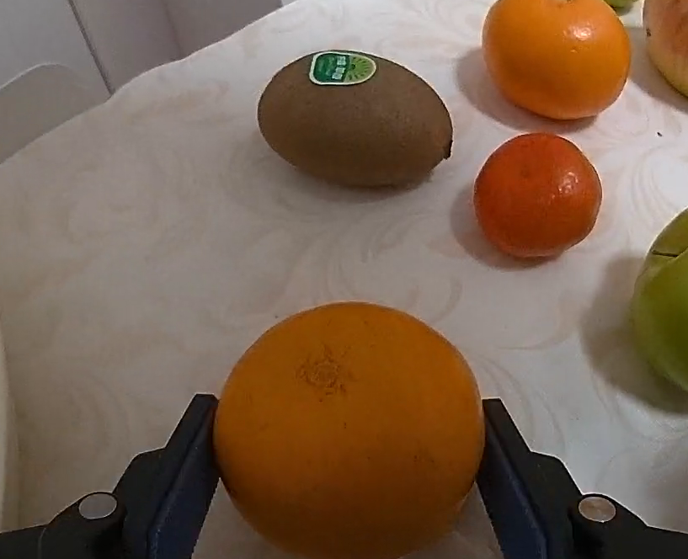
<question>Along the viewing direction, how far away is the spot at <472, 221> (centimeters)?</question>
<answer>16.3 centimeters.</answer>
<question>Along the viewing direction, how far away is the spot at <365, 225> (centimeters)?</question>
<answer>16.5 centimeters.</answer>
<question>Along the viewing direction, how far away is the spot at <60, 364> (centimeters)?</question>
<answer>14.5 centimeters.</answer>
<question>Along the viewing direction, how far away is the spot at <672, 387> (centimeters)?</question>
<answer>12.8 centimeters.</answer>
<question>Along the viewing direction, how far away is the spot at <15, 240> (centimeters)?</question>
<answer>17.2 centimeters.</answer>
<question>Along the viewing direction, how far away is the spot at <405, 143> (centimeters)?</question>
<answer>15.3 centimeters.</answer>
